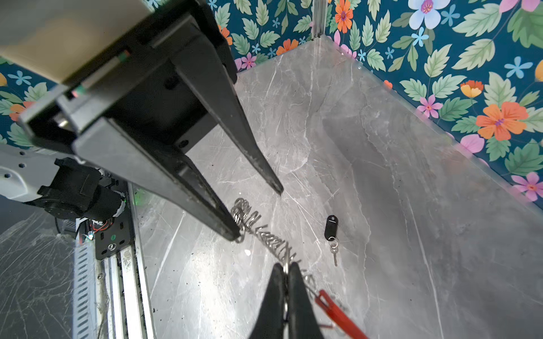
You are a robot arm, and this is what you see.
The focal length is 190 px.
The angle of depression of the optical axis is 61°.
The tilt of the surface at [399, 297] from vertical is 90°.
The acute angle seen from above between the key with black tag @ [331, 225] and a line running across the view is 85°.
